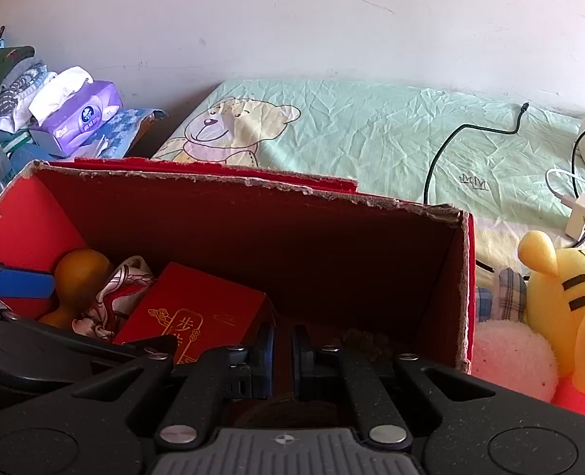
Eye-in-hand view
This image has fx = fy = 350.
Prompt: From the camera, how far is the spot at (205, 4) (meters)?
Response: 0.470 m from the camera.

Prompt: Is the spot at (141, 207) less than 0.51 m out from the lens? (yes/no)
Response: Yes.

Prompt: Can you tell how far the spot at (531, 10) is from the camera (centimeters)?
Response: It's roughly 33.8 cm from the lens.

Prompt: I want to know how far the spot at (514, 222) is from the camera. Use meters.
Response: 0.300 m from the camera.

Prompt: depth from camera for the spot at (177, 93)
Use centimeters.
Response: Close to 61.8 cm.

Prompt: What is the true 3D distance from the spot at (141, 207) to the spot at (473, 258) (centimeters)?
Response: roughly 18.7 cm

